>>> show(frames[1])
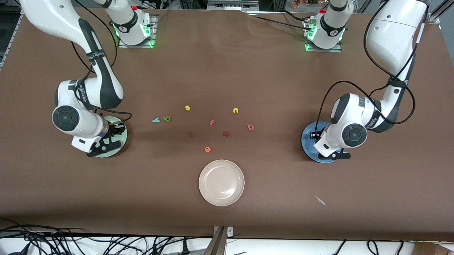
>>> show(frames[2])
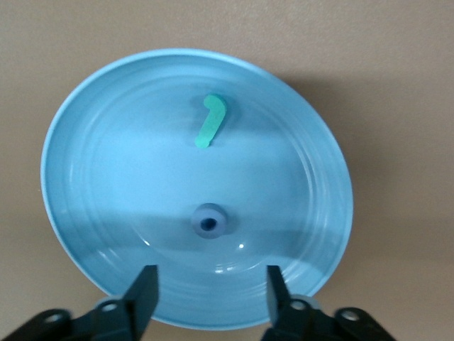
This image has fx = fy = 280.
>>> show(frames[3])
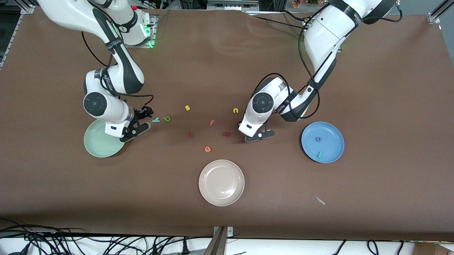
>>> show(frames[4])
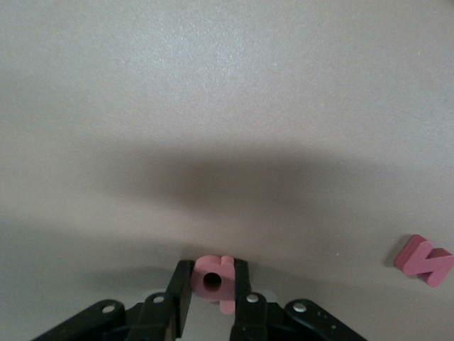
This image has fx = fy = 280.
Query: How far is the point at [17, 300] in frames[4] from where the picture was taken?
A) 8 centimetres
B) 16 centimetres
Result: B
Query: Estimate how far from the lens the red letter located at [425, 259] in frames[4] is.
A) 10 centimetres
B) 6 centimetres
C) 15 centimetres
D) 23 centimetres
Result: C
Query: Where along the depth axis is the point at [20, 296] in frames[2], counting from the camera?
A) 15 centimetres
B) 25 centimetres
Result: B
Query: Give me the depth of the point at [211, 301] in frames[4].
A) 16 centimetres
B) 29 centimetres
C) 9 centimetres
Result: A
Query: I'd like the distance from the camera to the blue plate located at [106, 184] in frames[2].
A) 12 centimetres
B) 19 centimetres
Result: B
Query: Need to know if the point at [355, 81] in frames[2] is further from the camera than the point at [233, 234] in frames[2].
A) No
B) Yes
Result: A
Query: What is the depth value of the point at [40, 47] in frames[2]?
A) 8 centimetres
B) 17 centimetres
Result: B
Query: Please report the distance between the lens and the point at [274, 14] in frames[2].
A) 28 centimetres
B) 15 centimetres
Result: B
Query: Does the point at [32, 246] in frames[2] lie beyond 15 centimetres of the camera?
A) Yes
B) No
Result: A
